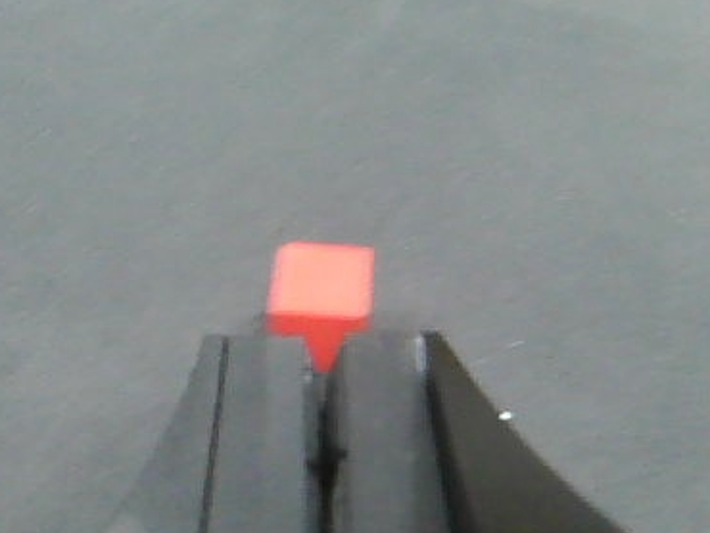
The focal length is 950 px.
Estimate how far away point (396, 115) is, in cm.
50.1
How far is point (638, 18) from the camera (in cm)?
58.4
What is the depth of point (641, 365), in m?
0.382
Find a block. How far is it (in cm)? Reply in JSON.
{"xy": [319, 305], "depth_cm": 35.3}
